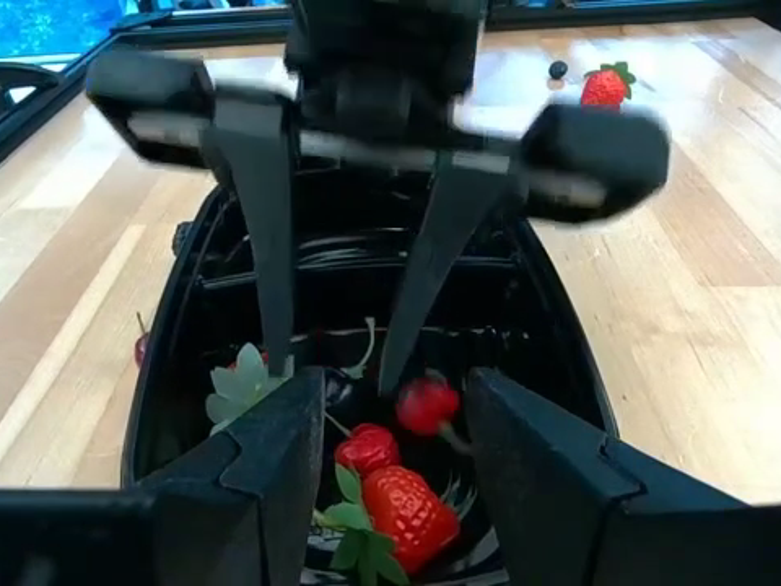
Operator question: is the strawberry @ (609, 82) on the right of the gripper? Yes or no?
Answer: yes
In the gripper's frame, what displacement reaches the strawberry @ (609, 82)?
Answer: right 18.7 cm / up 7.5 cm / forward 33.8 cm
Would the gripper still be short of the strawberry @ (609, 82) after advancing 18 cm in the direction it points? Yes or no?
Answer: yes
